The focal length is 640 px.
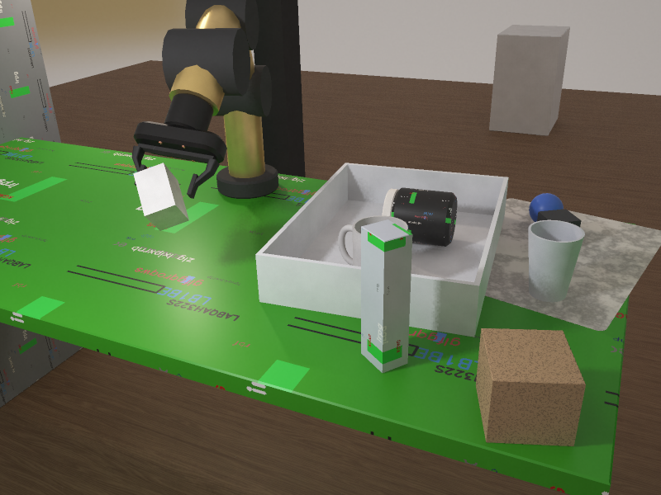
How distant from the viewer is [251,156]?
1247mm

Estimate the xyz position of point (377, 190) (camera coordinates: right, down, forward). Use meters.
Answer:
(0.088, -0.108, 1.205)

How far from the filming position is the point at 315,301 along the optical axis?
0.873 m

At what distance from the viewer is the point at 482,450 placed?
0.644 m

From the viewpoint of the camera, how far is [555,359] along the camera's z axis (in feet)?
2.101

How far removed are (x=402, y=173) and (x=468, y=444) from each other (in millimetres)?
623

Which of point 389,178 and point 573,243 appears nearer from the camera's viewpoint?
point 573,243

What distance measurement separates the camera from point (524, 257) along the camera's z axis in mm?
1007

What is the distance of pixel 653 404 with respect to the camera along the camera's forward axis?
1.729 meters

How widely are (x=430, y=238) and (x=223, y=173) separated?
0.484 m

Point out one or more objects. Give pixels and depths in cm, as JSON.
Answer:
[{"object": "block", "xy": [161, 197], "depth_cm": 84.2}, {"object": "cup", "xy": [553, 258], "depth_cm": 84.9}, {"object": "box", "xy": [528, 387], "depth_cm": 61.2}]

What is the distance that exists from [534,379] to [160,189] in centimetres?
52.1

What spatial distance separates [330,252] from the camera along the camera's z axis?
103.2 centimetres

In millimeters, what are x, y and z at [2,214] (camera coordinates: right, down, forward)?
(-622, -64, 1217)

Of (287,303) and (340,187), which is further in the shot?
(340,187)

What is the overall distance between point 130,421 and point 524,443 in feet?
4.349

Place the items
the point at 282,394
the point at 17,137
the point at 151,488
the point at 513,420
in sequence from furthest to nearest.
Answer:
the point at 17,137, the point at 151,488, the point at 282,394, the point at 513,420

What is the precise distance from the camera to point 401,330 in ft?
2.430
